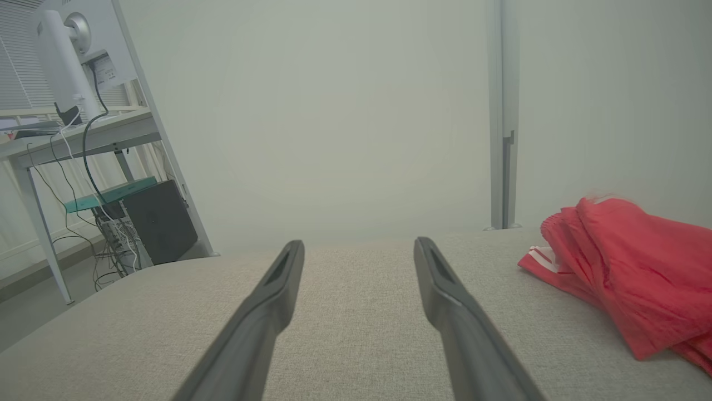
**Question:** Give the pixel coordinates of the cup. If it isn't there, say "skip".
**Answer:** skip

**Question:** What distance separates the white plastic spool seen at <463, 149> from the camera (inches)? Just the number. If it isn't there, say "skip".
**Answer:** skip

**Question:** Where along the depth axis is the monitor, counting from the camera (inches)? Just the number. If it isn't there, say "skip".
**Answer:** 33.8

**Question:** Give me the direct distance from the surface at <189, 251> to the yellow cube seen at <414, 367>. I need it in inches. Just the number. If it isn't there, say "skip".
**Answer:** skip

